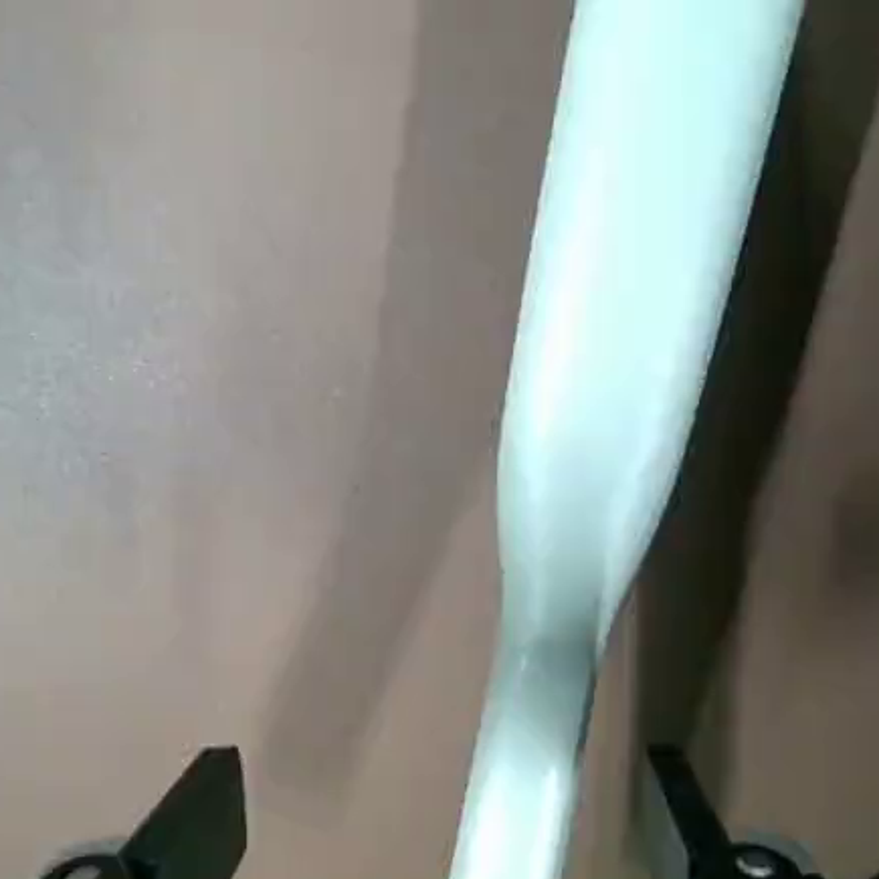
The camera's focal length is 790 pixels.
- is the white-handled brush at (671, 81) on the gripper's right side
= Yes
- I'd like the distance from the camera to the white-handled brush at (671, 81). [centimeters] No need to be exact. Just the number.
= 13
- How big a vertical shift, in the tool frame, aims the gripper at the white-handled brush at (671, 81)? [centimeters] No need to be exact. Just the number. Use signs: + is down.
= -13
